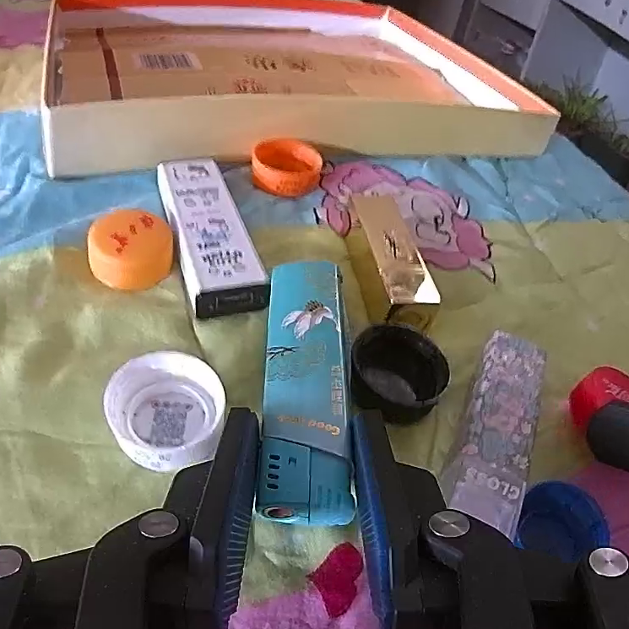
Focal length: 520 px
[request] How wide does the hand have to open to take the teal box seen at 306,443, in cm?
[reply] Roughly 2.1 cm.
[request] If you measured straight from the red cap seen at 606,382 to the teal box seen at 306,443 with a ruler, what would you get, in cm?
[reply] Roughly 9.6 cm.
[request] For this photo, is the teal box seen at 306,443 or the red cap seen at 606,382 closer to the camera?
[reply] The teal box.
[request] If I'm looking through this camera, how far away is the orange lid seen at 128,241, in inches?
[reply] Roughly 6.4 in.
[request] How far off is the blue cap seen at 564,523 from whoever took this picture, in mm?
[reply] Roughly 123 mm.
